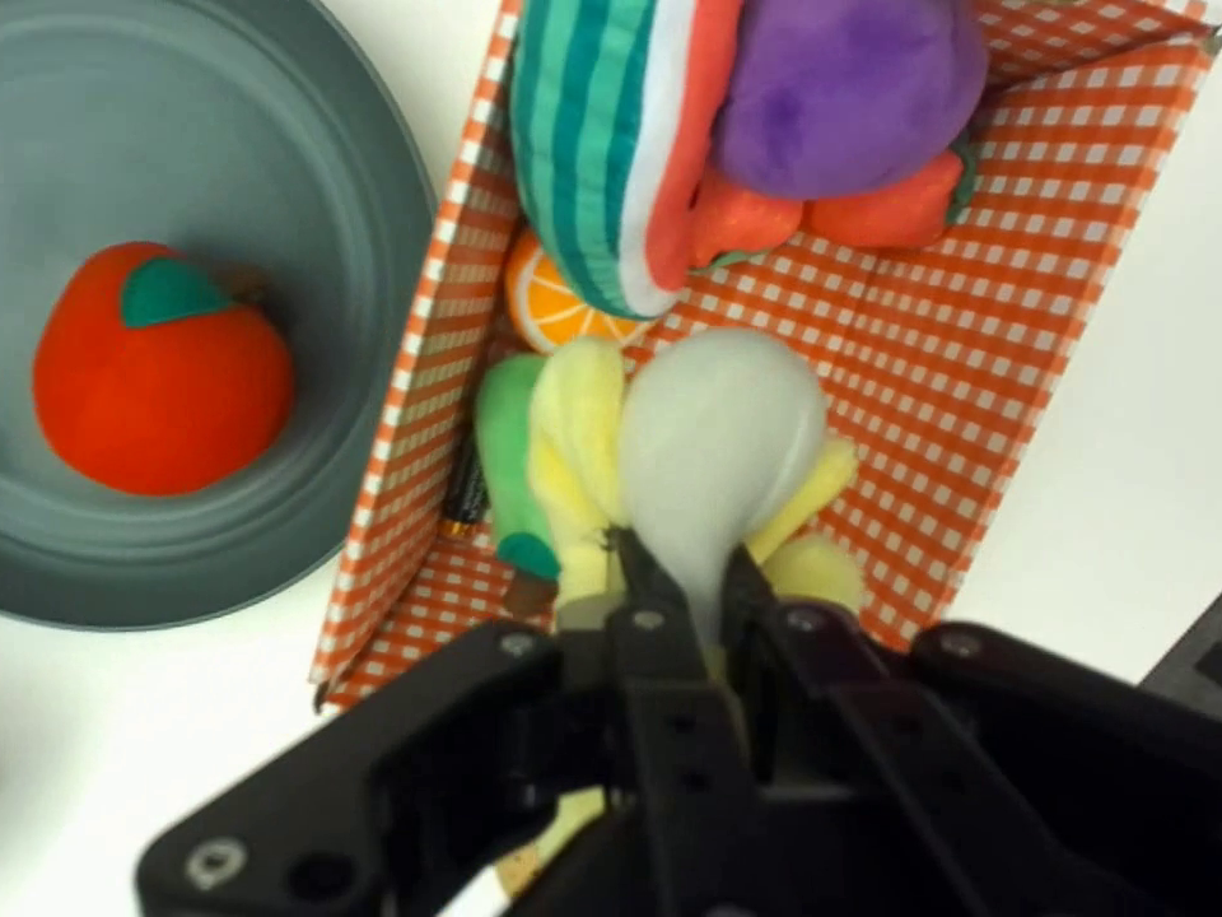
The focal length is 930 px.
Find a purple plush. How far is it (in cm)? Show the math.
Pixel: (857, 80)
Edge pixels: (727, 99), (978, 99)
Span in pixels = 978 - 727 = 251 px
True span ≈ 6.3 cm
Distance = focal length × true span / span in pixels = 930 × 6.3 / 251 = 23.3 cm
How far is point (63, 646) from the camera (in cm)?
39.2
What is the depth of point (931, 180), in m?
0.289
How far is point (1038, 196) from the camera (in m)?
0.282
